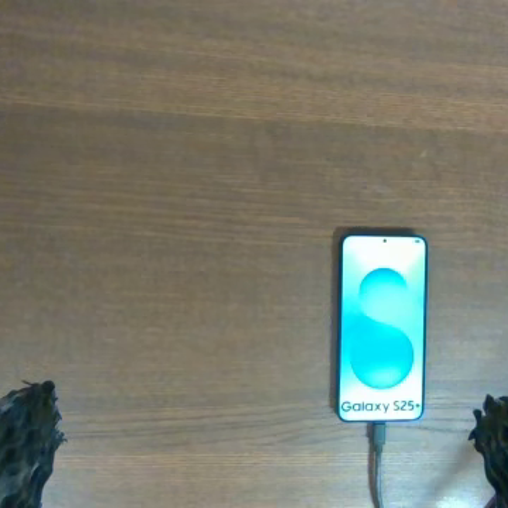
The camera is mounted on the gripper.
- Sideways move to line up with the phone located at <381, 339>, please. Reply in plain English.
- Estimate: 8.7 centimetres right.
- What's the depth to the phone located at <381, 339>? Reply in plain English.
- Roughly 38.8 centimetres.
